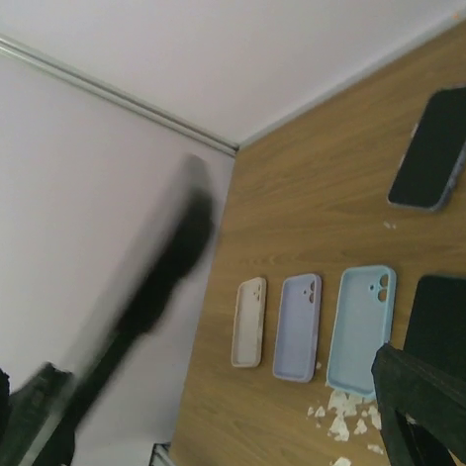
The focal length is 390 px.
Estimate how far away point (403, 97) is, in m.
0.520
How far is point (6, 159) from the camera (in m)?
0.781
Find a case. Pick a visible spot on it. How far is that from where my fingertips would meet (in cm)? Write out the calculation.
Where the fingertips would meet: at (191, 372), depth ≈ 9.6 cm
Case: at (367, 287), depth ≈ 47.4 cm
Forward = object depth - fingertip depth = 47.4 - 9.6 = 37.8 cm
Right of the fingertips ≈ 21.8 cm
Down from the fingertips ≈ 2.7 cm
Straight-line distance = √(forward² + right² + down²) = √(37.8² + 21.8² + 2.7²) = 43.7 cm
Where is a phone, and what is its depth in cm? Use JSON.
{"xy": [448, 126], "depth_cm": 43.4}
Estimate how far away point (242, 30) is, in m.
0.611
